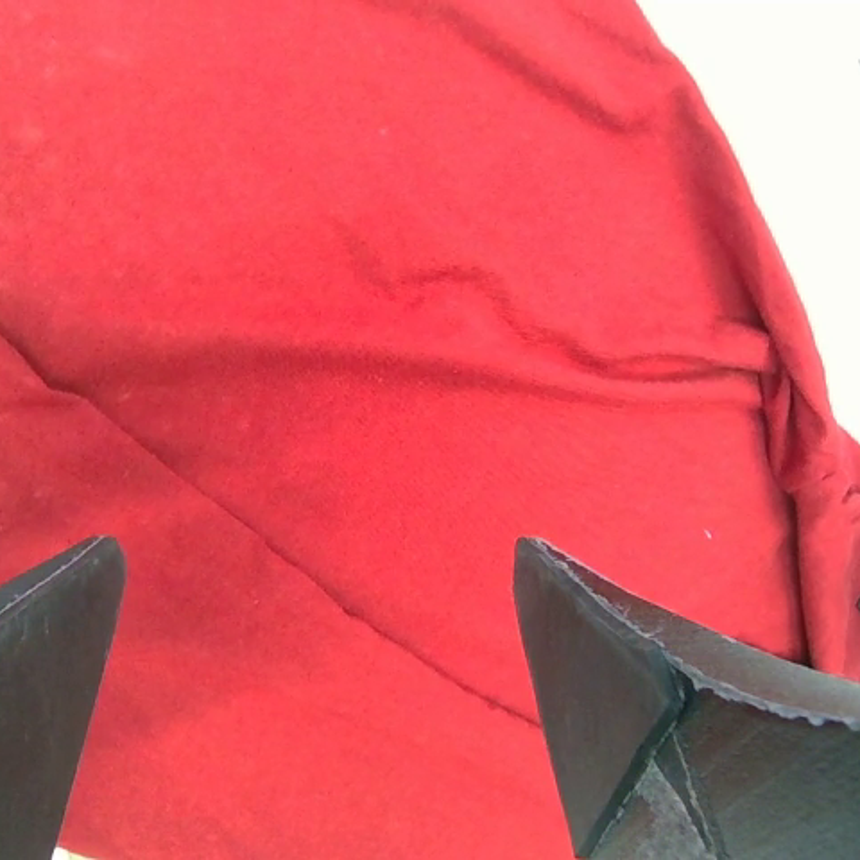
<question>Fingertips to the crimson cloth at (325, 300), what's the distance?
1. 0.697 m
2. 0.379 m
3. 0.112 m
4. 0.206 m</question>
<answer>3</answer>
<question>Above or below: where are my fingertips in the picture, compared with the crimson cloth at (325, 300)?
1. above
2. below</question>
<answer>2</answer>
